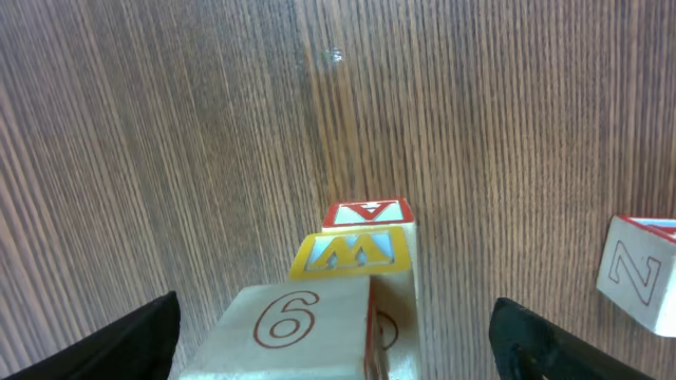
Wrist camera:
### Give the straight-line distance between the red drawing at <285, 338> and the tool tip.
0.031 m

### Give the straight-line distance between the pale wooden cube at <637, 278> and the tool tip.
0.104 m

